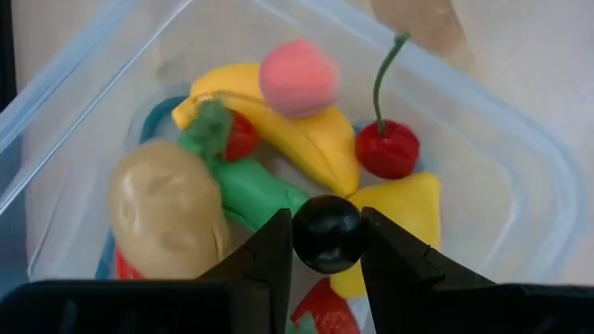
Operator: To slide the tupperware away from the red cherry at x=388, y=151, which way should I push it, right or left, from the camera's view?
Robot: left
Operator: Suppose a robot labels objects in order along a horizontal pass, and the red cherry at x=388, y=151 gets an earlier label than the tupperware. Did it start at the left or right?
Robot: right
Operator: Of the statements the tupperware is nearer or the black ball is nearer, regarding closeness to the lens, which one is an error?
Robot: the tupperware is nearer
